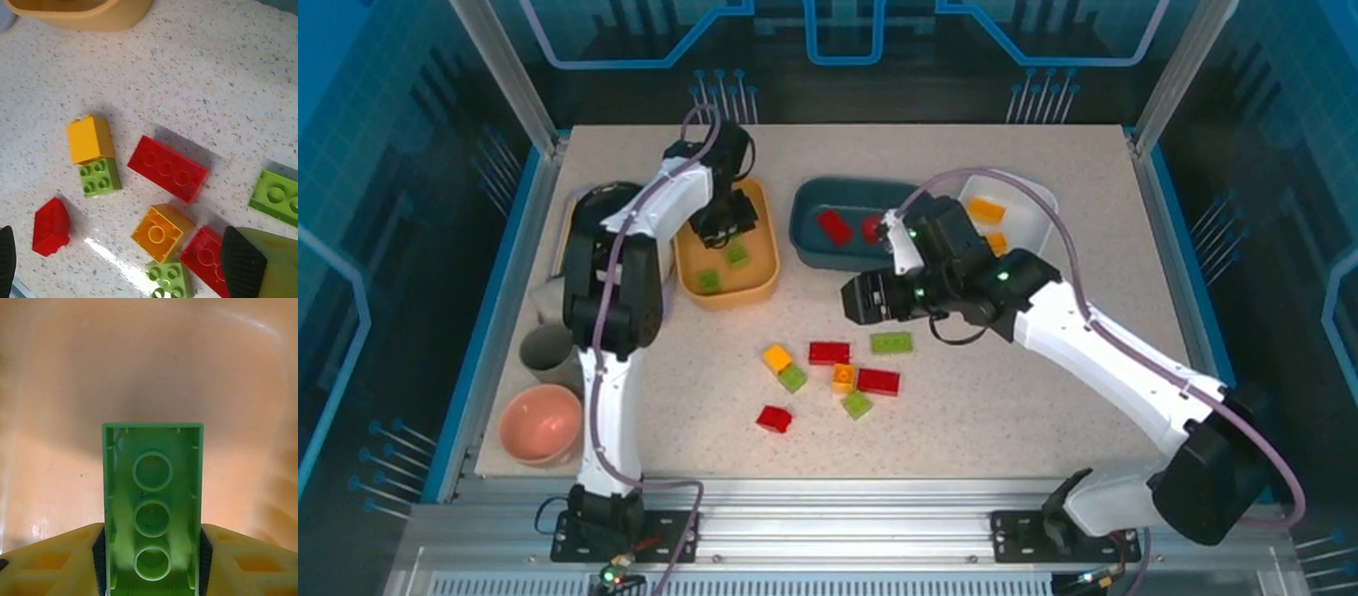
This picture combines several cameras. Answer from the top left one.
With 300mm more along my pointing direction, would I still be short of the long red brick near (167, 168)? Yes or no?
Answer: No
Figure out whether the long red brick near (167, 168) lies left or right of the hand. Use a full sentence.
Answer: To bring the tool in line with the long red brick near (167, 168), nudge it right.
